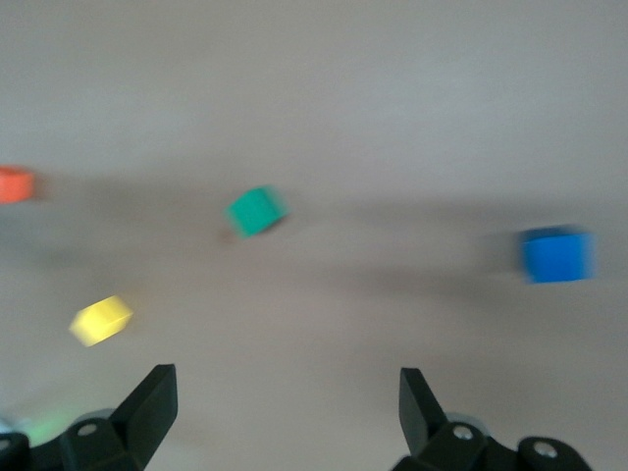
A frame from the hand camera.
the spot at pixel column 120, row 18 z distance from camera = 21.6 inches
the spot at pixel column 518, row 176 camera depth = 17.0 inches
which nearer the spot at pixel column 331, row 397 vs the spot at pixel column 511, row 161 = the spot at pixel column 511, row 161
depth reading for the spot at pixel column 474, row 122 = 17.0 inches
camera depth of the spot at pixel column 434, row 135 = 17.7 inches
